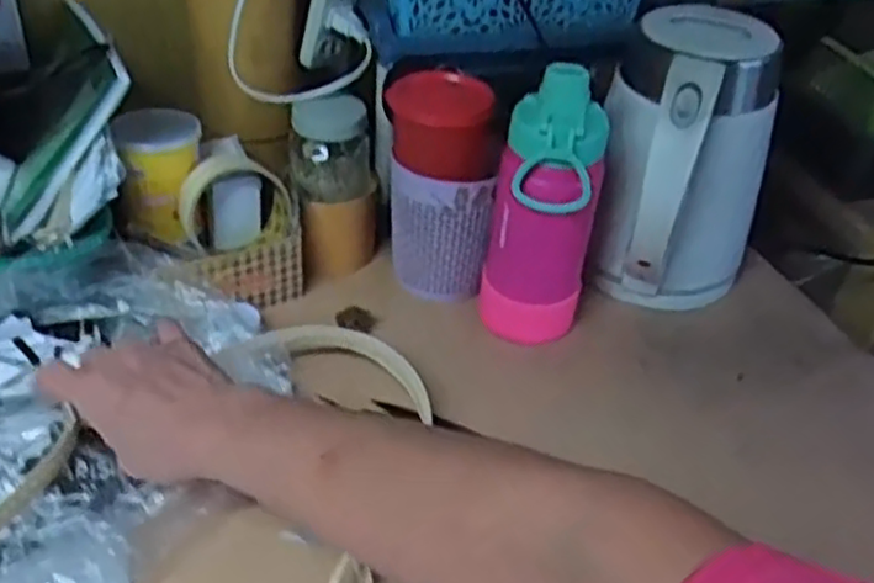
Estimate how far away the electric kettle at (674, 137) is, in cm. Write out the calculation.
Endpoints: (709, 5), (651, 308)
Real size ≈ 24.0 cm
Size in the image = √((709 − 651)² + (308 − 5)²) = 309 px
Focal length ≈ 850 px
Distance = focal length × real size ÷ size in the image = 850 × 24.0 ÷ 309 = 66.0 cm
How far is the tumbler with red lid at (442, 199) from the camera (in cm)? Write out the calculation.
Endpoints: (439, 69), (451, 301)
Real size ≈ 18.1 cm
Size in the image = √((451 − 439)² + (301 − 69)²) = 232 px
Distance = focal length × real size ÷ size in the image = 850 × 18.1 ÷ 232 = 66.3 cm
